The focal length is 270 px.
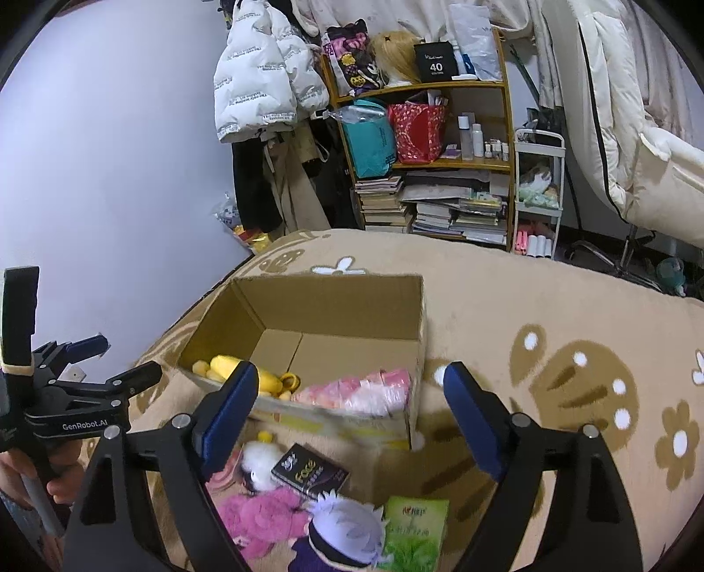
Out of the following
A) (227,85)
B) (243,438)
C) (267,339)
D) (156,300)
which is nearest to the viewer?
(243,438)

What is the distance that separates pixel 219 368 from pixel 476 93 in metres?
1.269

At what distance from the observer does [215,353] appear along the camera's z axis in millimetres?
300

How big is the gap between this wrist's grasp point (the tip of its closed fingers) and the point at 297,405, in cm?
8.6

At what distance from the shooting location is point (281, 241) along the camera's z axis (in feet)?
2.284

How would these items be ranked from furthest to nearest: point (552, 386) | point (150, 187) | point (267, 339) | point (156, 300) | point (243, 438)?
1. point (156, 300)
2. point (150, 187)
3. point (267, 339)
4. point (243, 438)
5. point (552, 386)

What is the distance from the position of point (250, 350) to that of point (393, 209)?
0.937 m

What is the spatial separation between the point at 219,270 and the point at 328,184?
709 mm

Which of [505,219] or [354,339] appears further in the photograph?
[505,219]

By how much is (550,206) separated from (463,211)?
1.271 ft

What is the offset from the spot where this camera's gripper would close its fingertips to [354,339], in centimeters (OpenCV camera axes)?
(0.3, 2.6, 22.3)

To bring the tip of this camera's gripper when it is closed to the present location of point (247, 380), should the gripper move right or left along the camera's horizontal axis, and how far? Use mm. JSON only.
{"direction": "left", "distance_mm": 42}

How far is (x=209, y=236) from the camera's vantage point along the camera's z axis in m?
1.197

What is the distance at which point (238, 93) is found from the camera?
679mm

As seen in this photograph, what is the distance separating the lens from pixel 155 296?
103.1cm

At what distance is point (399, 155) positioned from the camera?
97.8cm

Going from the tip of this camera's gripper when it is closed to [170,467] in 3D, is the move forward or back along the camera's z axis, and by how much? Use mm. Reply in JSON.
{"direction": "back", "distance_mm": 81}

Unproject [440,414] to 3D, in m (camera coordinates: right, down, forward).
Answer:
(0.094, 0.130, 0.256)

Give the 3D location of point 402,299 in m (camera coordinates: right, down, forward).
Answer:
(0.053, 0.008, 0.281)

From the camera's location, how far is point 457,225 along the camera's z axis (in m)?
1.075

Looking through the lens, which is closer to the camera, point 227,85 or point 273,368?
point 273,368

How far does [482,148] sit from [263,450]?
3.778ft

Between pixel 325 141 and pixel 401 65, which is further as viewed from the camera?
pixel 325 141

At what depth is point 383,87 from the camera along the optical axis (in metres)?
0.845

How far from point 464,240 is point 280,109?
34.78 inches

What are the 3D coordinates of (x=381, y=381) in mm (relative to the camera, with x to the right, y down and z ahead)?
(31, 94, 272)

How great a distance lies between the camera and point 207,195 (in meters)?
1.125
